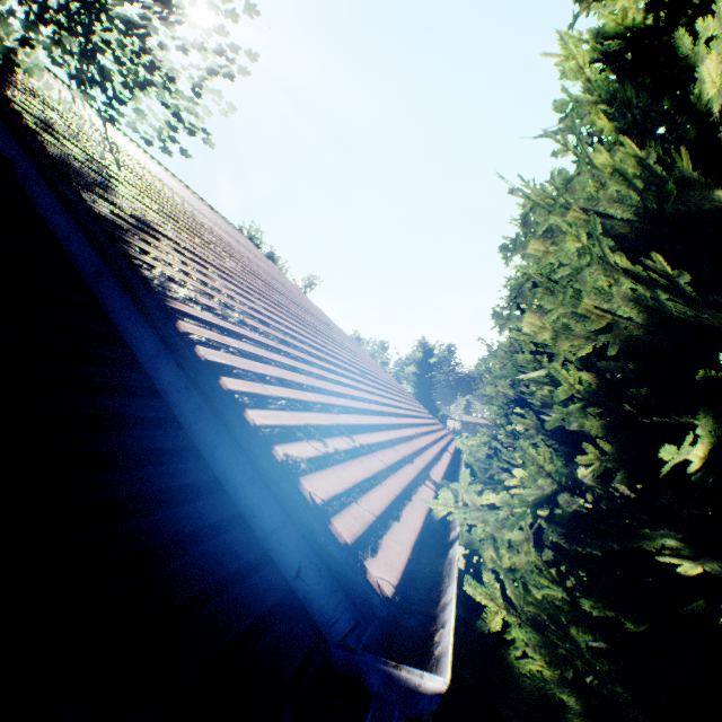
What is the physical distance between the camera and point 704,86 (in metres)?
2.19

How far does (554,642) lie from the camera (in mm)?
1808

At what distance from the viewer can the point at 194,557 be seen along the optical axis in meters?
1.18

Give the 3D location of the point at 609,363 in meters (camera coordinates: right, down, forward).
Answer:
(1.93, 0.02, 2.80)

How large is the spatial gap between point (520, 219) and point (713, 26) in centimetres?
155

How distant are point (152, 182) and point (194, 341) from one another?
376cm

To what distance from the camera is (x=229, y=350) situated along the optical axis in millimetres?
1884

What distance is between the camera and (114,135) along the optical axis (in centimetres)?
483

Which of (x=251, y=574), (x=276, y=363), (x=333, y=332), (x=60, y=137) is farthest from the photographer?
(x=333, y=332)

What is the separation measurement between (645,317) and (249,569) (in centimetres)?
262

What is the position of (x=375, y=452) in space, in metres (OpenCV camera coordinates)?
(0.10, 0.64, 2.53)

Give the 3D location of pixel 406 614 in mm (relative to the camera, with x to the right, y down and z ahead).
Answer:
(197, 1090, 1554)

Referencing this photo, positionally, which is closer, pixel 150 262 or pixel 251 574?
pixel 251 574

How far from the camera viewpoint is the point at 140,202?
2.95 m

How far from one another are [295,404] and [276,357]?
1.94ft

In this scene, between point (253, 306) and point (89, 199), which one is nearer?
point (89, 199)

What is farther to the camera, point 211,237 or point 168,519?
point 211,237

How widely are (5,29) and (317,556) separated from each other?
4441 millimetres

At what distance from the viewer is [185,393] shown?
1701 millimetres

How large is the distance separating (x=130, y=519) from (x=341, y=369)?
3.23m

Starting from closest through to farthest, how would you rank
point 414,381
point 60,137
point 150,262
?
point 150,262 → point 60,137 → point 414,381

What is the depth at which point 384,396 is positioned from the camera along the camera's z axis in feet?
17.9

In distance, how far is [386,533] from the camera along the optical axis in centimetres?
162
